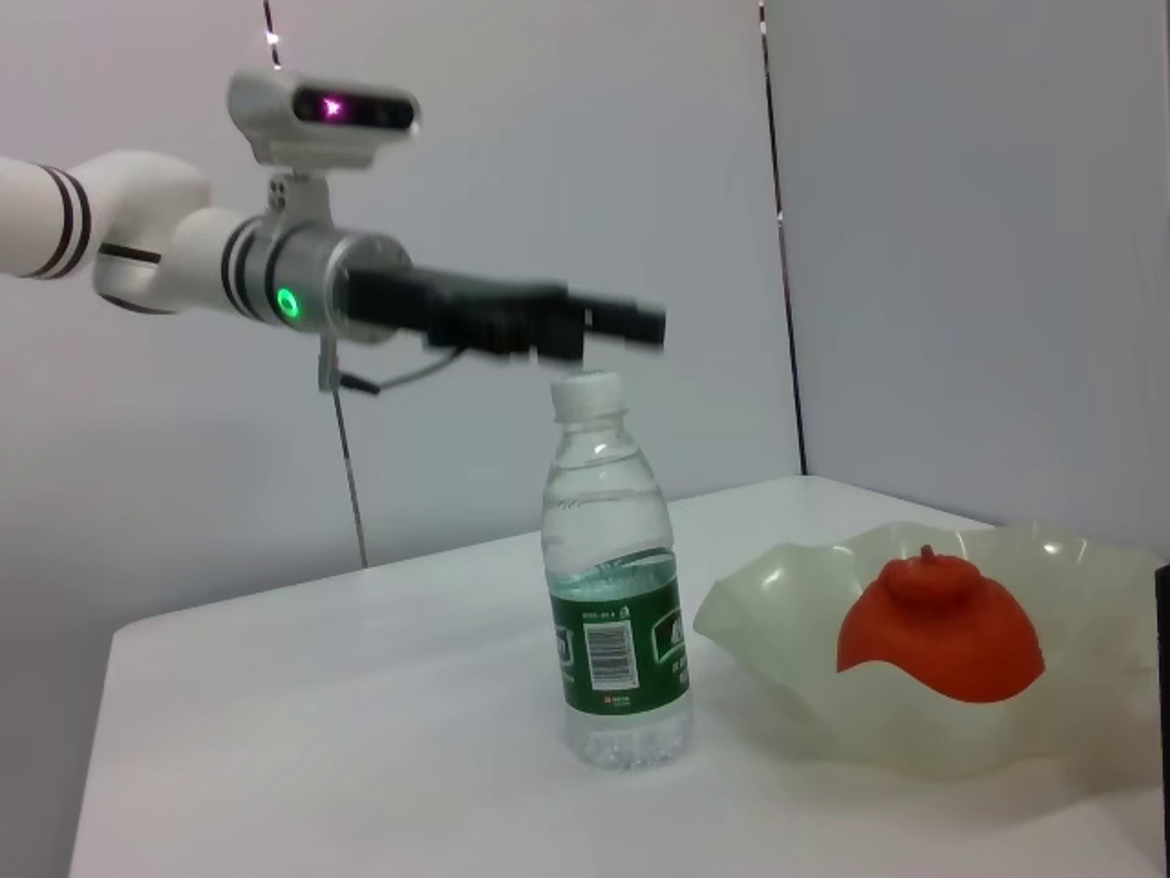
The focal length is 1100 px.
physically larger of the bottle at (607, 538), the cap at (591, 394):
bottle
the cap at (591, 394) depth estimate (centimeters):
47.8
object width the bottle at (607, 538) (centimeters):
5.7
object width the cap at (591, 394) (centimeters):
2.0
